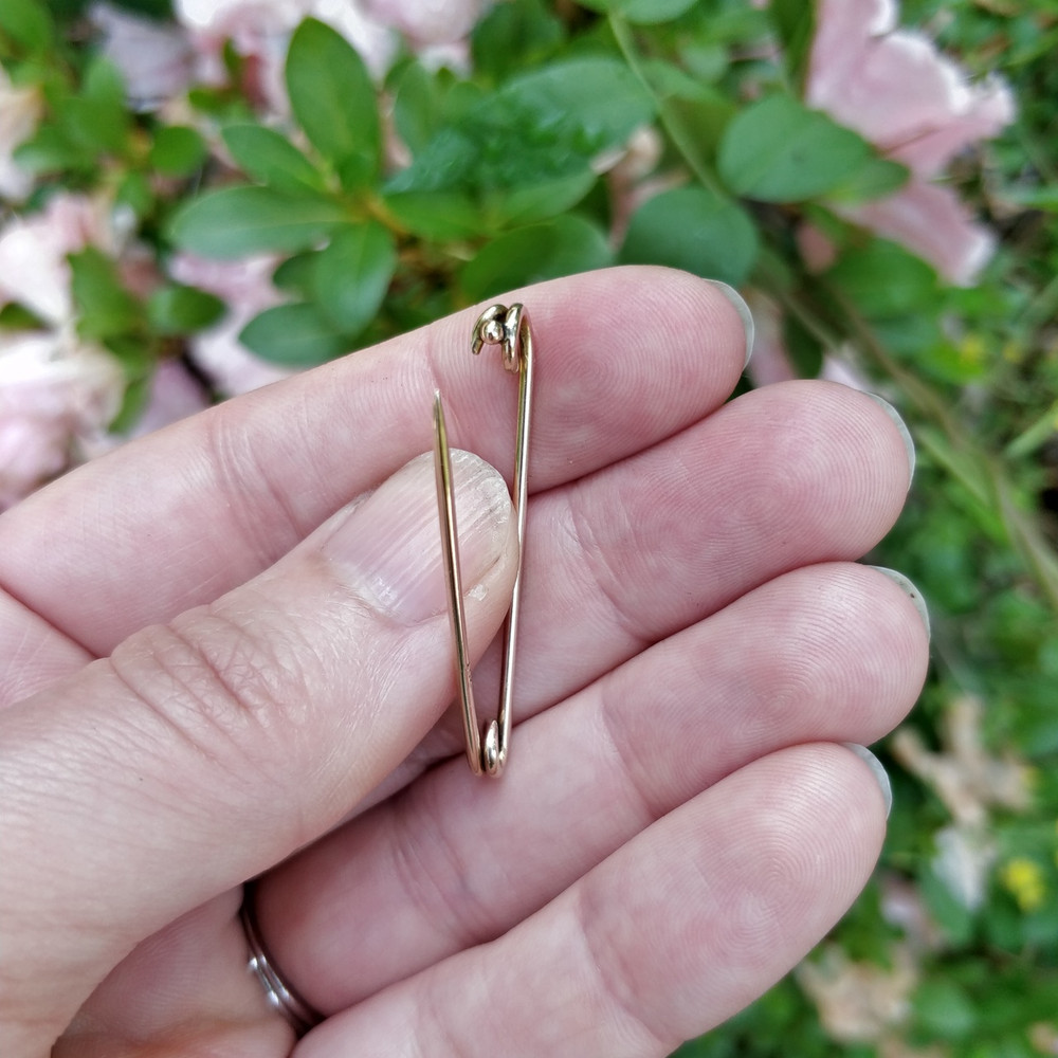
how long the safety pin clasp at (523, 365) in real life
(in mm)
42 mm
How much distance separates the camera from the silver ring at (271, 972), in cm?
14.5 cm
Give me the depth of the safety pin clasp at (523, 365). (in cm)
13.5 cm
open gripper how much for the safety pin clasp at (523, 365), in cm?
0.7 cm
